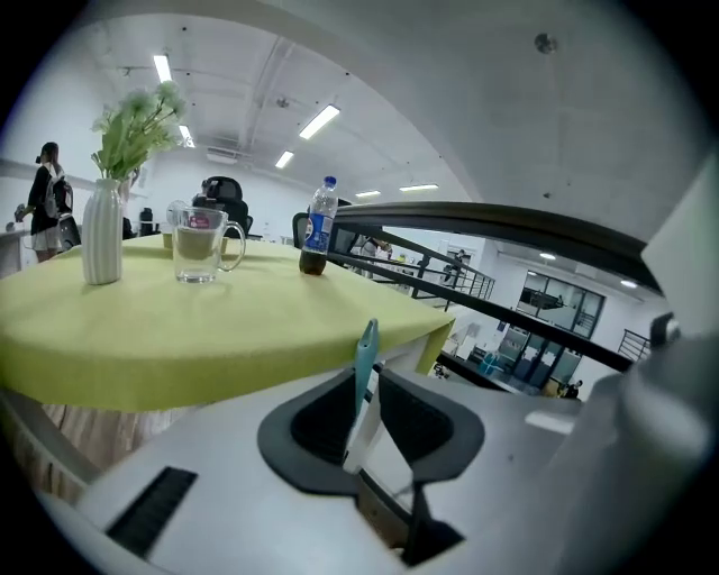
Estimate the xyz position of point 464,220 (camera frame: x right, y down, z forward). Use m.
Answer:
(0.255, -0.168, 0.372)

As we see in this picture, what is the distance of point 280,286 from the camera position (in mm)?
251

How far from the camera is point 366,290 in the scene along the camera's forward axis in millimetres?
365

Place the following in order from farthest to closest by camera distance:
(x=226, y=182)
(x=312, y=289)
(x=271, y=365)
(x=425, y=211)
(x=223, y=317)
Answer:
(x=226, y=182) → (x=425, y=211) → (x=312, y=289) → (x=223, y=317) → (x=271, y=365)

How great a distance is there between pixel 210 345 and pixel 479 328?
764.3cm

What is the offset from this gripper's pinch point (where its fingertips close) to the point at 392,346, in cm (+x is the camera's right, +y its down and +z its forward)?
(2.8, 1.7, 8.4)

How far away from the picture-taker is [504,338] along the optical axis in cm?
552.7

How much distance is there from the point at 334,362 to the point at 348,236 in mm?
1267

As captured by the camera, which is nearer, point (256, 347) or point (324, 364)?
point (256, 347)

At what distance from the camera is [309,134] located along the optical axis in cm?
245.0

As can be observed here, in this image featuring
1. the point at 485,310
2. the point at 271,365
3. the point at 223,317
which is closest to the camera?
the point at 271,365

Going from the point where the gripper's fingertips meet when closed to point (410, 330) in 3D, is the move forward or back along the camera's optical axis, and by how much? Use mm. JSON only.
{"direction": "forward", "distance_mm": 107}

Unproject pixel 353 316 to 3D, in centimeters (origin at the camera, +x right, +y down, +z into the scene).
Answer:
(-1.2, 3.6, 21.3)

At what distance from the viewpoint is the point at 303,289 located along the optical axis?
27.0 centimetres

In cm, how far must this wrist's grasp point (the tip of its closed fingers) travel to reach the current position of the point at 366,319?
10.4

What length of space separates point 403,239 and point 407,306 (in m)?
1.244

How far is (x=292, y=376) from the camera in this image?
4.68 inches

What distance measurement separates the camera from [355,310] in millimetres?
233

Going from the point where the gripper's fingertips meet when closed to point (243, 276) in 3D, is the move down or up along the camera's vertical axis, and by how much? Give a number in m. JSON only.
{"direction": "up", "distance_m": 0.071}

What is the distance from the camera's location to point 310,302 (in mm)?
223

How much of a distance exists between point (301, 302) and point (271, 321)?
66 millimetres

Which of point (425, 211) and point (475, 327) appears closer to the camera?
point (425, 211)

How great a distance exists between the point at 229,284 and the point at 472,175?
2.807 metres

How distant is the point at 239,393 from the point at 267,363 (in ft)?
0.098

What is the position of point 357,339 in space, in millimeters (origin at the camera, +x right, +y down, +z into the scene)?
(-5, 52, 165)

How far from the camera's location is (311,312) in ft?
0.638

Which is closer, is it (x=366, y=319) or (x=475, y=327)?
(x=366, y=319)
